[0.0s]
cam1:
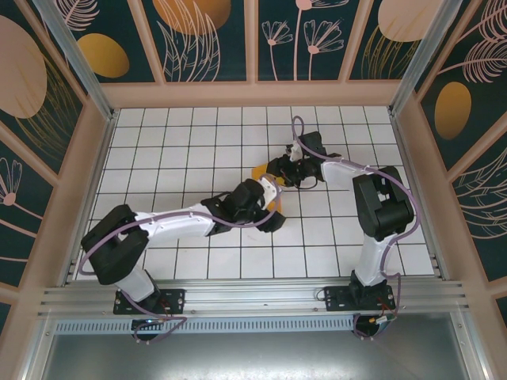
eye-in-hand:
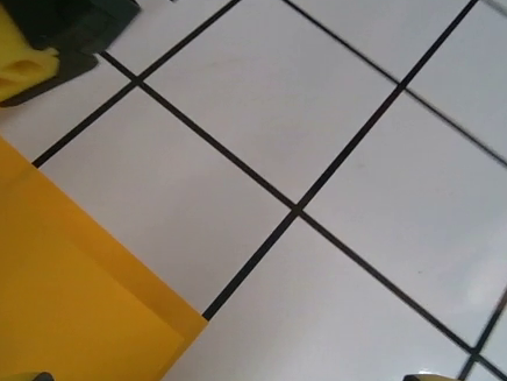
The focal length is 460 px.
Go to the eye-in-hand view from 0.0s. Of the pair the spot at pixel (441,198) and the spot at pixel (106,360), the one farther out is the spot at pixel (441,198).
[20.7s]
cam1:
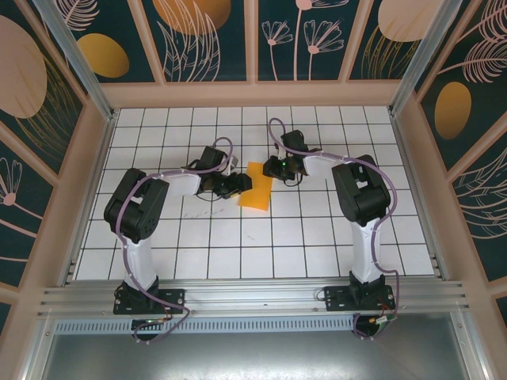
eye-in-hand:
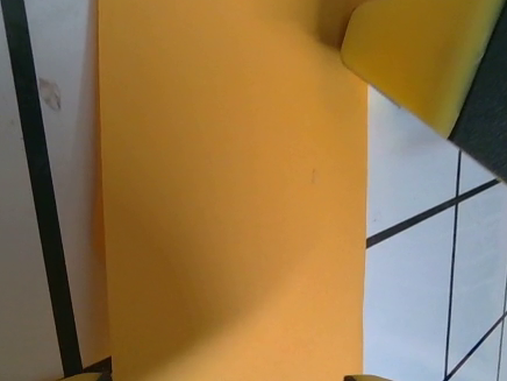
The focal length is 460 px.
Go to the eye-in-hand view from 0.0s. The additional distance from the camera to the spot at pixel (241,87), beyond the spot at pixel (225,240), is 37mm.
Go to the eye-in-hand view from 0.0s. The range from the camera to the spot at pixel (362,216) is 221mm.
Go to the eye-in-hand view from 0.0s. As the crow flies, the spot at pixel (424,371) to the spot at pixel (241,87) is 157mm.
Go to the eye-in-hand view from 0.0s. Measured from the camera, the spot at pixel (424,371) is 195mm away.
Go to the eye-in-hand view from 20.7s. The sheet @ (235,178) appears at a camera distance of 116mm.
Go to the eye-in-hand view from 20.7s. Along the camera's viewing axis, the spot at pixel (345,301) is 159mm out.
